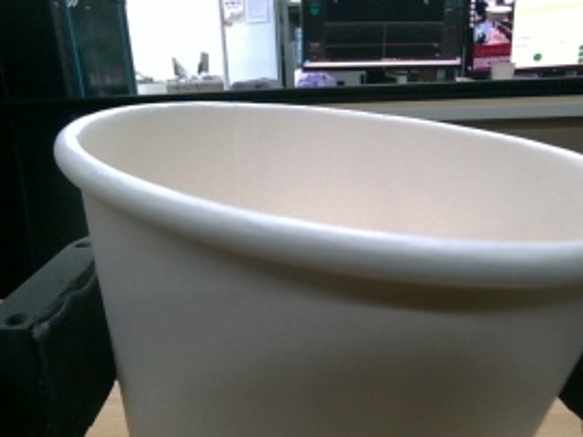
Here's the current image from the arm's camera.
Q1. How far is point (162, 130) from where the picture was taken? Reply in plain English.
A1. I'd say 9 cm.

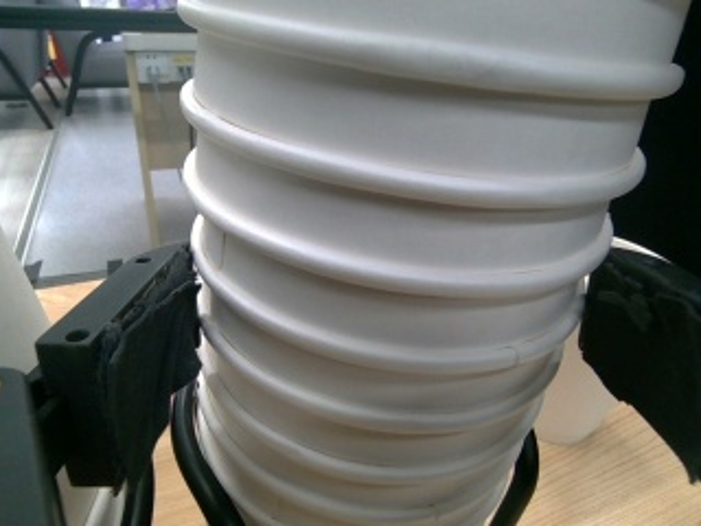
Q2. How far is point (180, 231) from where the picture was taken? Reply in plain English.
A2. I'd say 177 cm.

